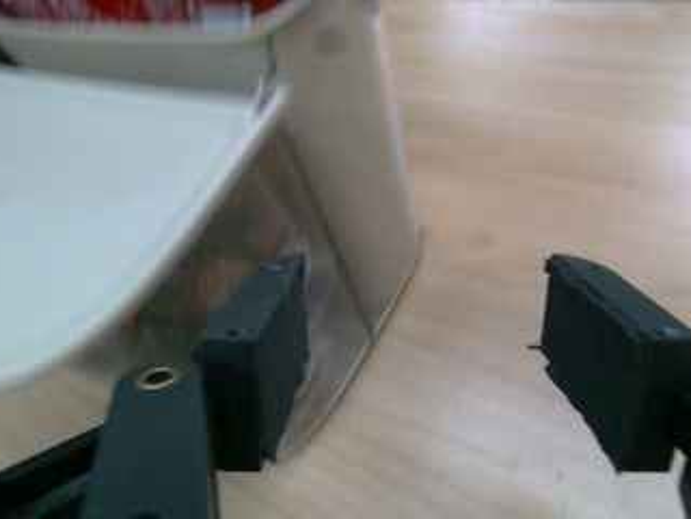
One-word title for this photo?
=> Gripper
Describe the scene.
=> Two black gripper fingers are held open above a light wood-grain surface. On the left is a pale container with a white flap sticking out and a clear section below it. Something red and white shows at the top left, and the view is rather blurry.
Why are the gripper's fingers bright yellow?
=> They aren't yellow; the gripper's fingers are black.
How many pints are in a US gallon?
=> There are 8 US pints in a US gallon.
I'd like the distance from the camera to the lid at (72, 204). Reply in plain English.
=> From the lens, the lid at (72, 204) is about 5.0 inches away.
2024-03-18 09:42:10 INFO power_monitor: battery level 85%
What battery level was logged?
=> 85%
